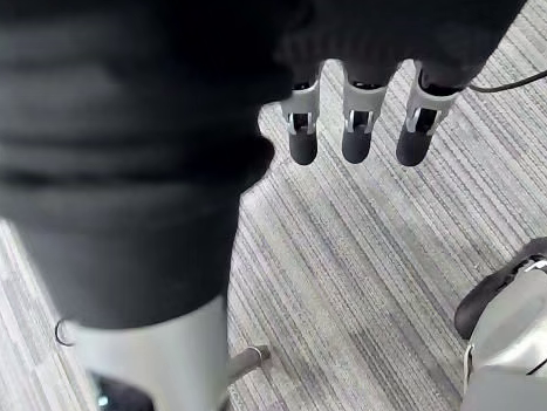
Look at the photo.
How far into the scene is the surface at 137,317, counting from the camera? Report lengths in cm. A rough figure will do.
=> It's about 7 cm away.
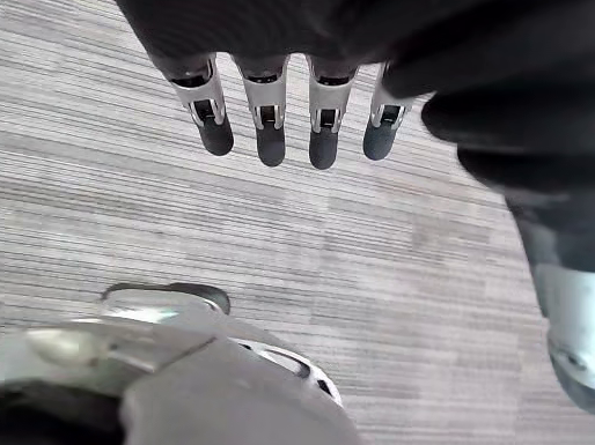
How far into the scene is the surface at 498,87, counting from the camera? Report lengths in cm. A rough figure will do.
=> It's about 6 cm away.
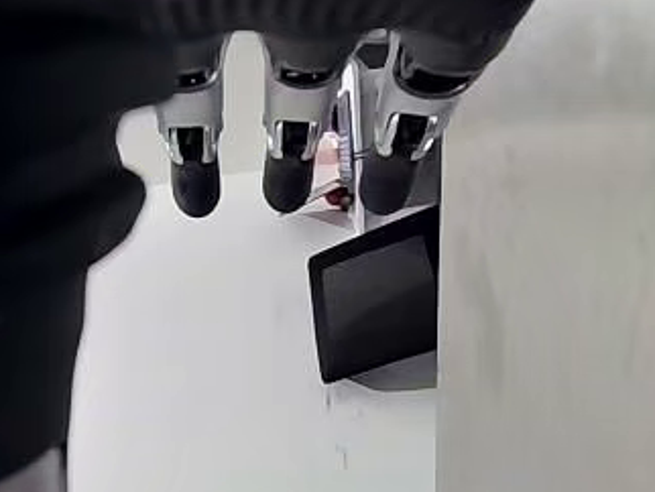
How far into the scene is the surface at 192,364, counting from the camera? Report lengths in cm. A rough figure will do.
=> It's about 114 cm away.
